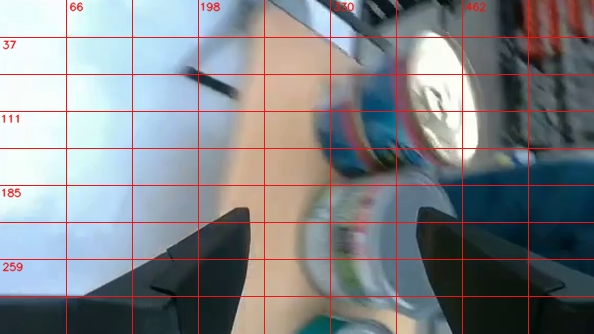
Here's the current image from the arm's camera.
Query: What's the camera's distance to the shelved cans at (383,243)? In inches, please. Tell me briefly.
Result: Close to 6.9 inches.
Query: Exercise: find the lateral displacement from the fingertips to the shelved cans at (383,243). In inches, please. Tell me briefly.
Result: I'd say 1.3 inches right.
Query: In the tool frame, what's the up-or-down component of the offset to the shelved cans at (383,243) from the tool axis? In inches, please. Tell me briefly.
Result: Nudge it 1.6 inches down.
